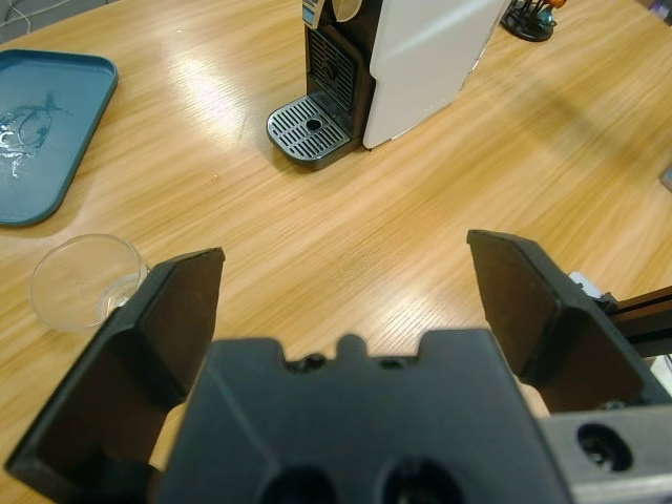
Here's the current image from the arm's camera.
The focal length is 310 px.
<question>Distance of the point at [540, 100] relative to the point at [236, 310]? Give it in inches.</question>
<answer>about 21.2 in</answer>
<question>Distance of the point at [650, 26] relative to the point at [223, 307]? Give it in inches.</question>
<answer>about 40.9 in</answer>
<question>Distance of the point at [17, 164] relative to the point at [489, 152]? Give it in inches.</question>
<answer>about 22.1 in</answer>
